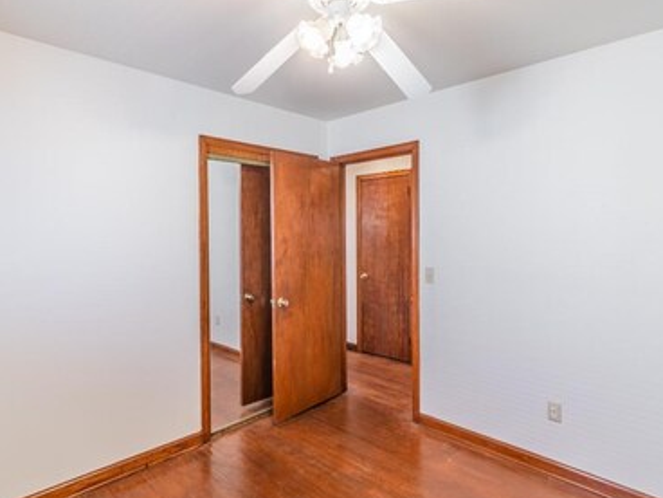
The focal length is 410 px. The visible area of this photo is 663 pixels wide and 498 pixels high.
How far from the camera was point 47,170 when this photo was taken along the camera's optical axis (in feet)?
7.01

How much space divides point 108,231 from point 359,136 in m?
2.04

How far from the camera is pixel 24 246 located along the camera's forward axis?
206 centimetres

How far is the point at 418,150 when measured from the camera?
3.02 m

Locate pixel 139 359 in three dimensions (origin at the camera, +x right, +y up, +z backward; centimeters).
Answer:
(-117, -67, -249)

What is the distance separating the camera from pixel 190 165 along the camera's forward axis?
270cm

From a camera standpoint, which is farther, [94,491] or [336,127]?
[336,127]

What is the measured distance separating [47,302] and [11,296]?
0.16 metres

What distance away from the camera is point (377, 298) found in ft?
15.4

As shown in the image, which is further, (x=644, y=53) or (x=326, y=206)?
(x=326, y=206)

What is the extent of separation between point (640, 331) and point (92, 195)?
300cm

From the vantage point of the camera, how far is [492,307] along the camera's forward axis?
2667mm

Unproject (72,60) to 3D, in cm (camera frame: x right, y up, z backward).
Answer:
(-140, 102, -221)

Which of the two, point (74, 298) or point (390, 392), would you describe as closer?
point (74, 298)

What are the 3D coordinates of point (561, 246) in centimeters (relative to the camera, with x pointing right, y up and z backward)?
(131, 2, -237)

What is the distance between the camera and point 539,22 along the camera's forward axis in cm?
194

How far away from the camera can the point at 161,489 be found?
226cm

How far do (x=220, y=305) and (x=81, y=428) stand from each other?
2.47 metres

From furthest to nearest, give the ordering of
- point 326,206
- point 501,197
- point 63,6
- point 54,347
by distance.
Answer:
point 326,206 → point 501,197 → point 54,347 → point 63,6

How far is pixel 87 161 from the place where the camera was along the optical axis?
2.27 metres

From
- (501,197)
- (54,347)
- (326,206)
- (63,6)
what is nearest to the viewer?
(63,6)

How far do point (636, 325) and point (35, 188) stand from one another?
3.16 metres

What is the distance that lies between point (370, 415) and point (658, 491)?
173 cm
